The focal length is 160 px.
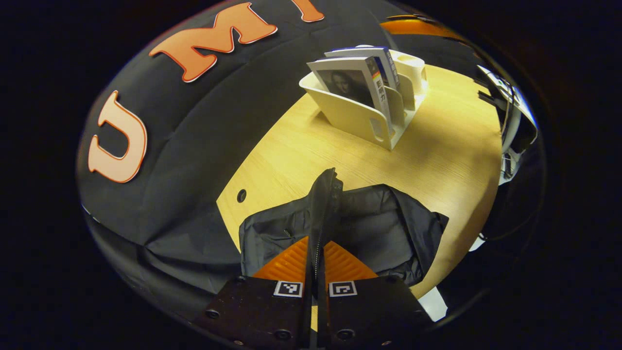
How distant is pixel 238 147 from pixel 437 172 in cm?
66.8

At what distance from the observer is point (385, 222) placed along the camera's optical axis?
26.2cm

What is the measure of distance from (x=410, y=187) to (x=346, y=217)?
16.5cm

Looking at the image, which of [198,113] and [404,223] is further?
[198,113]

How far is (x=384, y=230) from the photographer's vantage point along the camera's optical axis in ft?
0.842

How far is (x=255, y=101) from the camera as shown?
496 mm

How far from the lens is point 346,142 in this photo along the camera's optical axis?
42.4cm

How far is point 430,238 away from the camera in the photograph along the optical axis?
198mm

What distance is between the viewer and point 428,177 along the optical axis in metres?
0.281

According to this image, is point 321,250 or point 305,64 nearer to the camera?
point 321,250

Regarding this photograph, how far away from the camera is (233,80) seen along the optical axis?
1.239 ft

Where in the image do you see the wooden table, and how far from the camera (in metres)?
(302,151), 0.486 metres

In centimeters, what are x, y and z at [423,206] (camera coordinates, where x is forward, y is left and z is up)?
(23.5, -21.6, -6.2)

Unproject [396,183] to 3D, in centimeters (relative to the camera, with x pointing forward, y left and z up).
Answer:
(31.4, -19.6, -1.3)

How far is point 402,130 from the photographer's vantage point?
0.352m

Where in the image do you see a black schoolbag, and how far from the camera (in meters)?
(384,228), 0.259 meters

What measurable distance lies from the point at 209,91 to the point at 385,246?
2.169 feet

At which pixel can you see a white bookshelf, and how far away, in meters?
(359, 116), 0.299 meters

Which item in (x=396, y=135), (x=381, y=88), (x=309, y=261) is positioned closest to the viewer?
(x=309, y=261)

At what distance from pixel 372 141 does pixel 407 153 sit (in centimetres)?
9.7
